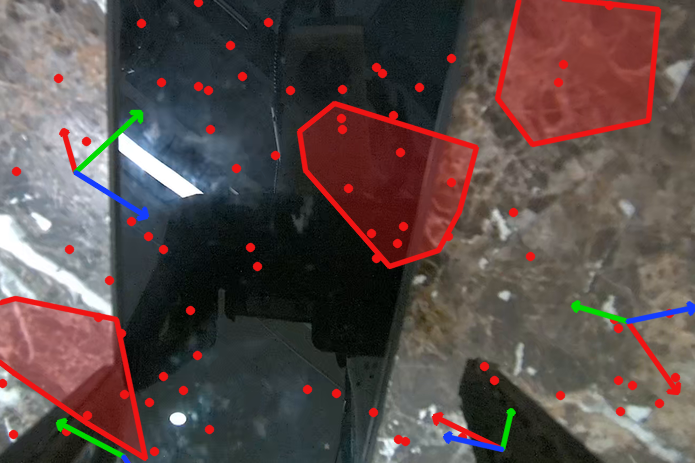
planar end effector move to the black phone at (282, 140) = 2 mm left, 56 mm up
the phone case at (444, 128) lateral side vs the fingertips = Right
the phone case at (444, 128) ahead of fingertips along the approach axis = 21 mm
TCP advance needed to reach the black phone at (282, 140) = 22 mm
